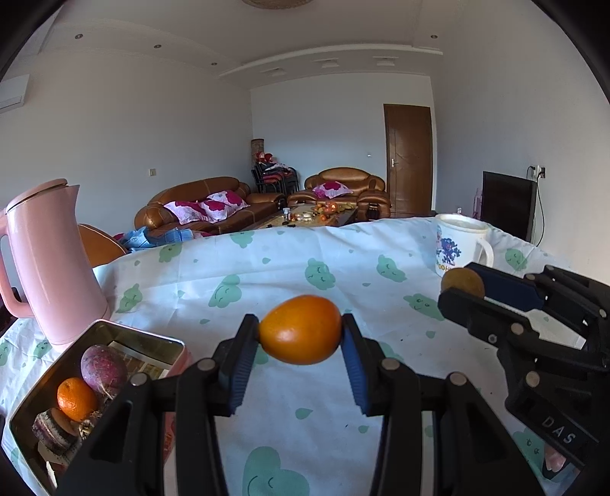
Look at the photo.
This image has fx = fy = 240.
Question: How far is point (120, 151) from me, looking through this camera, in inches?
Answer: 70.6

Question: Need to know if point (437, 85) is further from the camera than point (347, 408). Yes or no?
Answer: Yes

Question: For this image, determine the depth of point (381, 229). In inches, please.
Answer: 16.3

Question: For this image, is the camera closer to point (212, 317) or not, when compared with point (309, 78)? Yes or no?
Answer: Yes

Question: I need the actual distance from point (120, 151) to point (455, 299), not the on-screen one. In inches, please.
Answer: 114.8

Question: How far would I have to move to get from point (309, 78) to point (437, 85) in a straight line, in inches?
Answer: 93.4

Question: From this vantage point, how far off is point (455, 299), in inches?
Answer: 3.8

